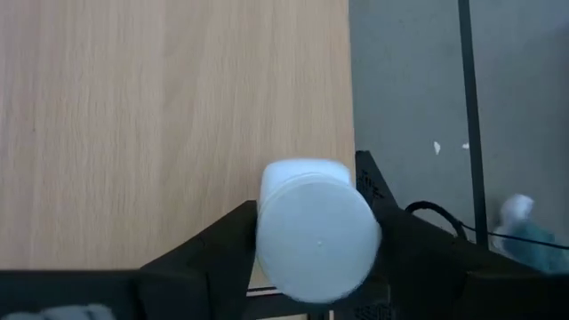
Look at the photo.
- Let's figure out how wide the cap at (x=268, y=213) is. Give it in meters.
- Roughly 0.038 meters.
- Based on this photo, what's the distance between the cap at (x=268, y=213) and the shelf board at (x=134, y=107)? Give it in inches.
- About 4.8 inches, straight-line.
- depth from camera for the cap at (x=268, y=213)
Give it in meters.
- Roughly 0.086 meters.
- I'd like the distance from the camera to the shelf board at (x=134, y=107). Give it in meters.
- About 0.164 meters.
